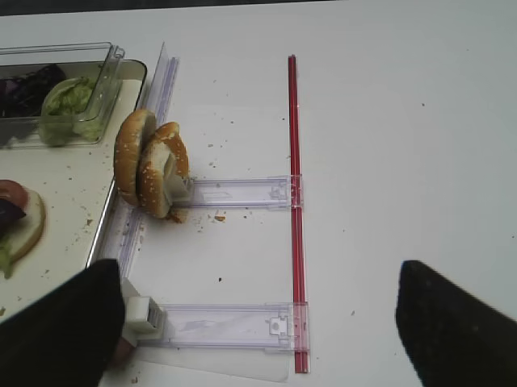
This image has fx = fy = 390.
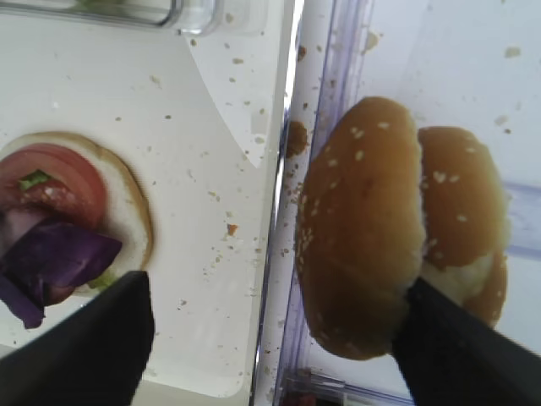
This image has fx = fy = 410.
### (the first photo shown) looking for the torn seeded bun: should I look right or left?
left

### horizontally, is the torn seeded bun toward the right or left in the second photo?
right

